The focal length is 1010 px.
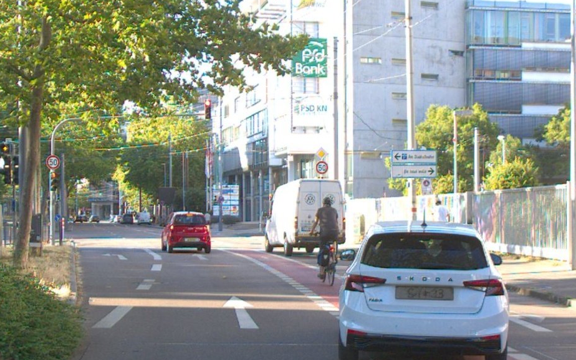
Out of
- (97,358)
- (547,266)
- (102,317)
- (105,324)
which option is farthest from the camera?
(547,266)

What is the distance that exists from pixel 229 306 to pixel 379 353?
5.90 m

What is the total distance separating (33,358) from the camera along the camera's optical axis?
944 cm

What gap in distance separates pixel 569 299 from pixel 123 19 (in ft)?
32.0

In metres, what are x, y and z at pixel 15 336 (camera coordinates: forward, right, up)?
(9.36, -2.55, -1.40)

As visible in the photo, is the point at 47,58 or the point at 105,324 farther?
the point at 47,58

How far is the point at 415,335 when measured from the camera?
30.9 feet

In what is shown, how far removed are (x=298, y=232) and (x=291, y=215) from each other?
84 centimetres

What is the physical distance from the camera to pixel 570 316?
1559 centimetres

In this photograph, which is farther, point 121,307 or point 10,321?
point 121,307

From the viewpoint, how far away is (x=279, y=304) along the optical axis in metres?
16.5

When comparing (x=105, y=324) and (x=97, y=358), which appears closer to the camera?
(x=97, y=358)

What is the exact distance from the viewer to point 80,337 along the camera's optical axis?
11.0m

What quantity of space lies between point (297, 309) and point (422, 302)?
6375 millimetres

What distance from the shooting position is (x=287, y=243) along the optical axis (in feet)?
119

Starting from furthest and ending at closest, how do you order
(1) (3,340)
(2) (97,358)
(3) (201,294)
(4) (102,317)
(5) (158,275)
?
(5) (158,275)
(3) (201,294)
(4) (102,317)
(2) (97,358)
(1) (3,340)

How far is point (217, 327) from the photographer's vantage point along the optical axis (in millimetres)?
13245

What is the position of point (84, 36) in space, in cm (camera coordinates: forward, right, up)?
(1898, -383, 257)

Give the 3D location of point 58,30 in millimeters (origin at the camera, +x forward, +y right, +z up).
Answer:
(21340, -4857, 3009)

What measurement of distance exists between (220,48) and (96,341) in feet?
37.7

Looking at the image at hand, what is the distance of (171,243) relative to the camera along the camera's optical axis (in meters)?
36.8

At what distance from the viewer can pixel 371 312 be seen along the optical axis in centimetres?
956

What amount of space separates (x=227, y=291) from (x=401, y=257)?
967cm
